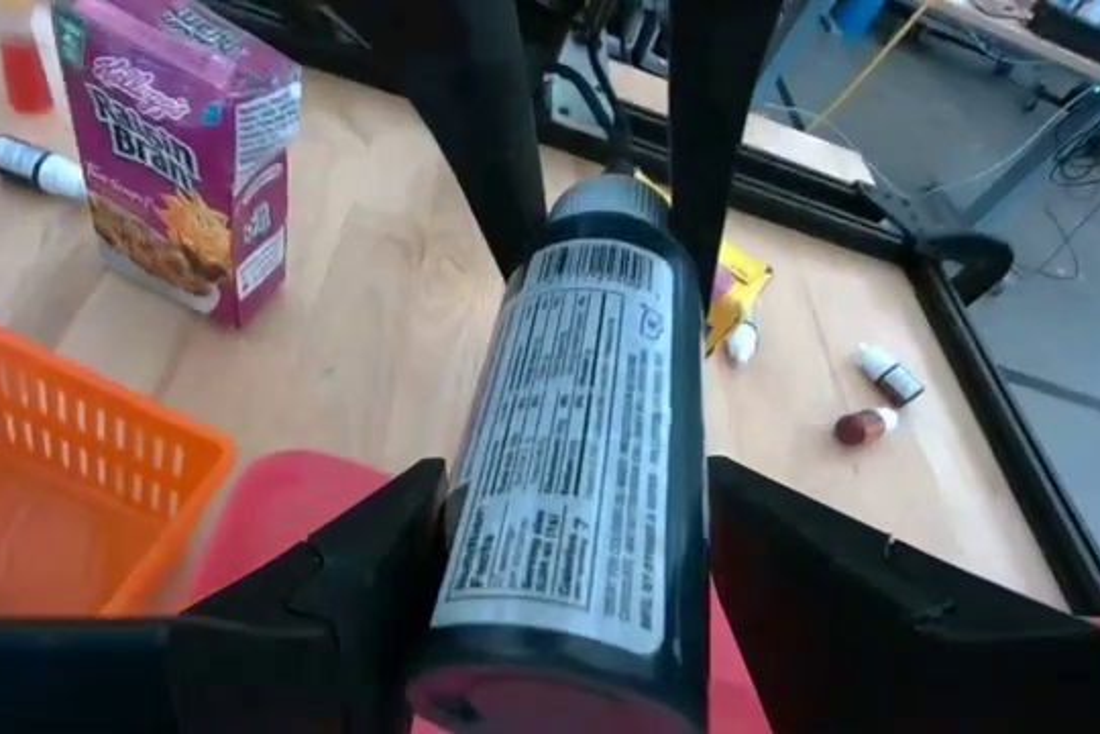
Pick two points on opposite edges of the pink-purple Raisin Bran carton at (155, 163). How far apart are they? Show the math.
Real size ~ 8.2 cm
Edges: (82, 163), (286, 163)
Apparent size = 286 - 82 = 204 px
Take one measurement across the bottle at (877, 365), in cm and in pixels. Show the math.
Real size ~ 4.7 cm
Edges: (858, 346), (911, 399)
Apparent size = sqrt((911 - 858)**2 + (399 - 346)**2) = 75 px
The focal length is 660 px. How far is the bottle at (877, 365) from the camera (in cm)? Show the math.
Distance from the camera = focal length * real size / apparent size = 660 * 4.7 / 75 = 41.4 cm
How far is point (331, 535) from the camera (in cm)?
7.5
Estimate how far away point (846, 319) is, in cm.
48.1
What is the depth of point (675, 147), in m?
0.105
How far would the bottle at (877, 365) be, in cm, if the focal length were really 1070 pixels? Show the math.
Distance from the camera = focal length * real size / apparent size = 1070 * 4.7 / 75 = 67.1 cm
